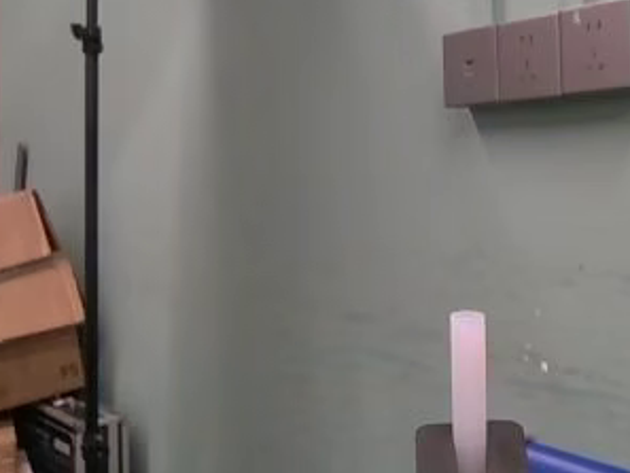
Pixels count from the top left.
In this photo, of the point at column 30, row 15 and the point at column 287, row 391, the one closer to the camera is the point at column 287, row 391.
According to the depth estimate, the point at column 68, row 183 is 2.1 m from the camera.
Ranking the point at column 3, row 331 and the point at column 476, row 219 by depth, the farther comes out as the point at column 3, row 331.
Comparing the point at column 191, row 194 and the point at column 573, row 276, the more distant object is the point at column 191, row 194.
